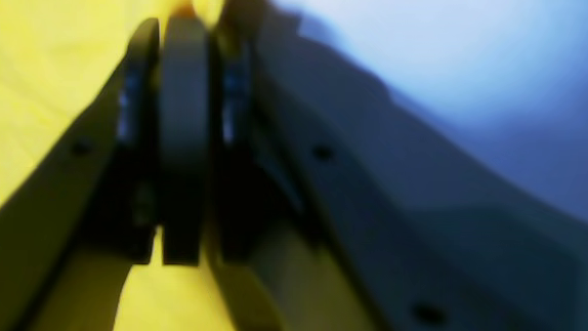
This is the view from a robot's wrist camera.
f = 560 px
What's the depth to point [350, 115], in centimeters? Around 10.5 centimeters.
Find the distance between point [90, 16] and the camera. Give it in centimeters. Around 12.5 centimeters.
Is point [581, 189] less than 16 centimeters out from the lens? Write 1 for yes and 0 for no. 1
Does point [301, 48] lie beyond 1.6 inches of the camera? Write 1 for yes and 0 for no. 1
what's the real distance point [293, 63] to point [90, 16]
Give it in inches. Around 2.2 inches.
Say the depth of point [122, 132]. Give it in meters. Around 0.083 meters.
